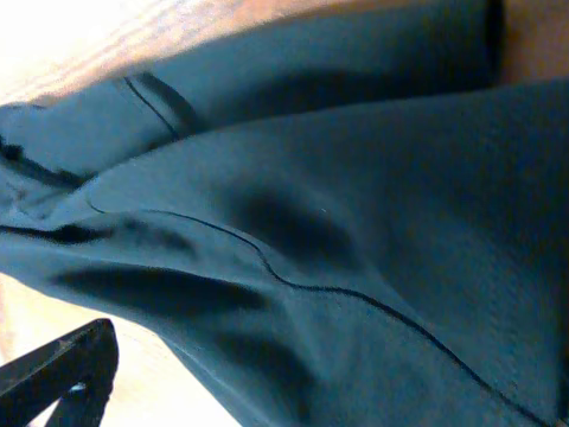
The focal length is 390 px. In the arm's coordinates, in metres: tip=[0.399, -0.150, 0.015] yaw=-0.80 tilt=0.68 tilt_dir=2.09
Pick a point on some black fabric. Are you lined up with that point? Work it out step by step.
Black fabric: pixel (287, 196)
Going straight down, the gripper lands at: (345, 321)
Gap right in the image ≈ -0.017 m
Gap up in the image ≈ 0.034 m
Image right, in the arm's axes = (cos(yaw), sin(yaw)) = (cos(-0.80), sin(-0.80)) = (0.697, -0.717)
Image up, in the arm's axes = (-sin(yaw), cos(yaw)) = (0.717, 0.697)
Move = gap right × image right + gap up × image up = -0.017 × (0.697, -0.717) + 0.034 × (0.717, 0.697) = (0.013, 0.036) m
Target = tip + move = (0.399, -0.150) + (0.013, 0.036) = (0.412, -0.114) m
Length of the move = √(0.013² + 0.036²) = 0.038 m
Lined up (within 0.02 m)? 0.038 ≥ 0.02, so no
